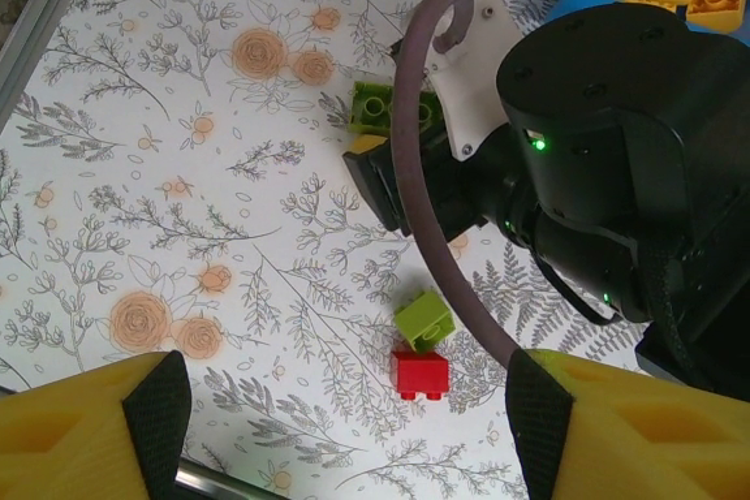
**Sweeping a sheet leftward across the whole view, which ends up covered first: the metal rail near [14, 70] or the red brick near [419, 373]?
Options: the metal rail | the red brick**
the red brick

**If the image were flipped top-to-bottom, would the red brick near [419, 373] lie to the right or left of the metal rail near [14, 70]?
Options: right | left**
right

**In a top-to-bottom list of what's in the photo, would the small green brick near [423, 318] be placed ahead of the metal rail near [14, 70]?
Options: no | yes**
no

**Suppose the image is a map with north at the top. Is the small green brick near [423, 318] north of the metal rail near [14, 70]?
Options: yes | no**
no

